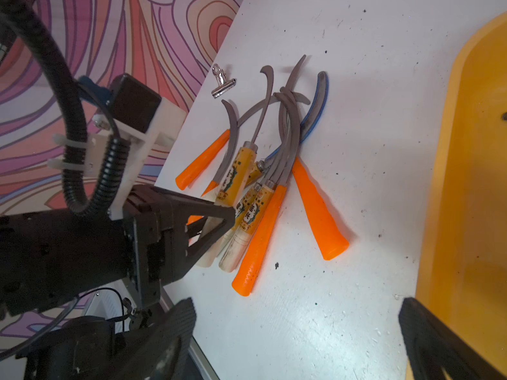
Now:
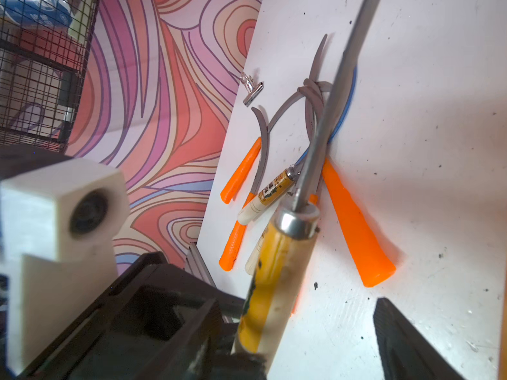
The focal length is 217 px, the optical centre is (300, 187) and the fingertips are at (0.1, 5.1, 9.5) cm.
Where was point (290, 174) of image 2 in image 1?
[261, 167]
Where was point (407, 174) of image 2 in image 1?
[361, 176]
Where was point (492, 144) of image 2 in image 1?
[418, 162]
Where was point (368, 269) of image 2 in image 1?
[327, 245]
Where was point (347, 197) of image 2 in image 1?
[313, 189]
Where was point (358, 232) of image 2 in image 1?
[320, 217]
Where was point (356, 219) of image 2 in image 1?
[319, 206]
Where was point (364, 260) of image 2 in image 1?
[324, 238]
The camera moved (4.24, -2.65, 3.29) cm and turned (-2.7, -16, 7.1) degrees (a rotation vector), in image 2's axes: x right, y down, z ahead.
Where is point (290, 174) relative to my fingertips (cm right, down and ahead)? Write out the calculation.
Match in image 1: (261, 167)
Lens distortion: small
Corrected for the turn = (261, 167) rotated by (2.7, 16, -7.1) degrees = (319, 158)
Disparity in x = 319 - 290 = 29 px
Pixels from centre = 319 - 300 = 19 px
Depth = (focal length * move right - pixels from centre * move ahead) / disparity = (217 * 4.24 - 19 * 3.29) / 29 = (920.08 - 62.51) / 29 = 857.57 / 29 = 29.6 cm
Right of the camera = (x - centre x) * depth / focal length = (290 - 300) * 29.6 / 217 = -1.4 cm
Down from the camera = (y - centre y) * depth / focal length = (174 - 187) * 29.6 / 217 = -1.8 cm
From the fingertips = (right, down, depth) - fingertips = (-1.4, -1.8, 29.6) - (0.1, 5.1, 9.5) = (-1.5, -6.9, 20.1) cm
Between the fingers? no
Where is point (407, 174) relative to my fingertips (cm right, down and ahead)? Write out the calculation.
Match in image 1: (361, 176)
Lens distortion: small
Corrected for the turn = (361, 176) rotated by (2.7, 16, -7.1) degrees = (431, 151)
Disparity in x = 431 - 407 = 24 px
Pixels from centre = 431 - 300 = 131 px
Depth = (focal length * move right - pixels from centre * move ahead) / disparity = (217 * 4.24 - 131 * 3.29) / 24 = (920.08 - 430.99) / 24 = 489.09 / 24 = 20.4 cm
Right of the camera = (x - centre x) * depth / focal length = (407 - 300) * 20.4 / 217 = 10.1 cm
Down from the camera = (y - centre y) * depth / focal length = (174 - 187) * 20.4 / 217 = -1.2 cm
From the fingertips = (right, down, depth) - fingertips = (10.1, -1.2, 20.4) - (0.1, 5.1, 9.5) = (10.0, -6.3, 10.9) cm
Between the fingers? no
